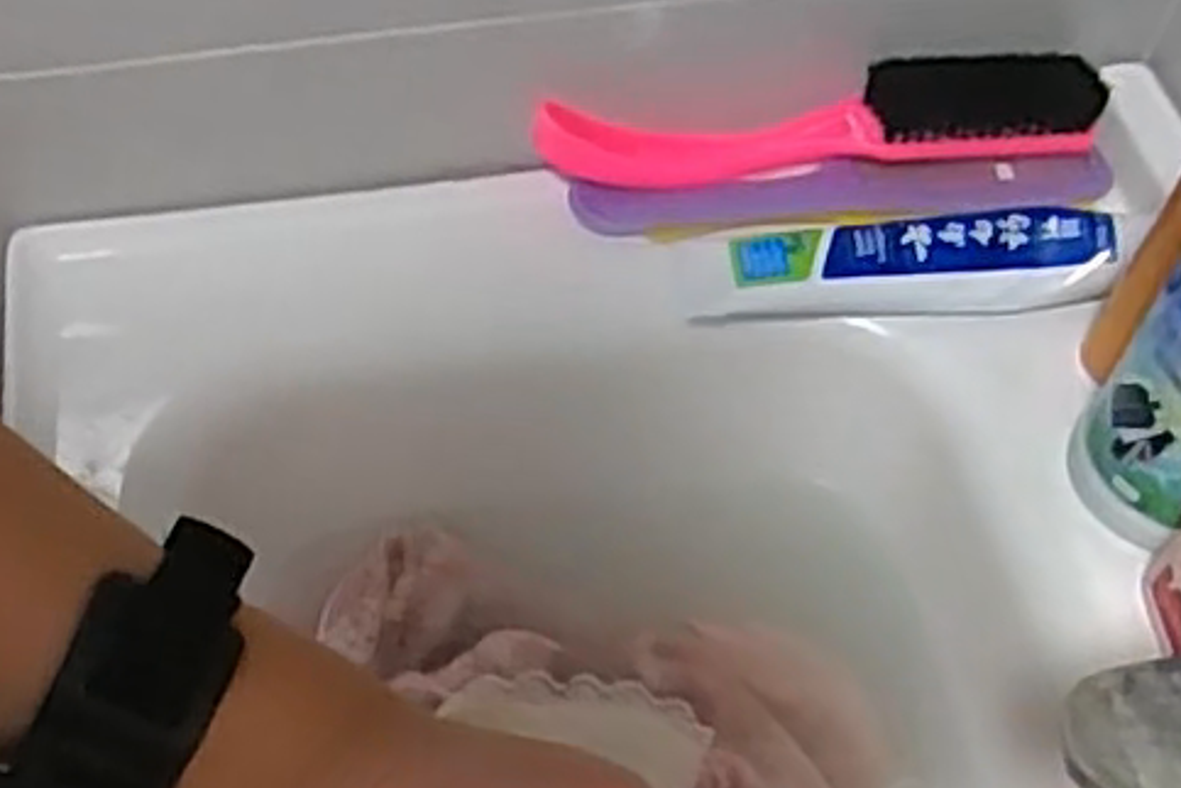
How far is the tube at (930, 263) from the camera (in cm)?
53.9
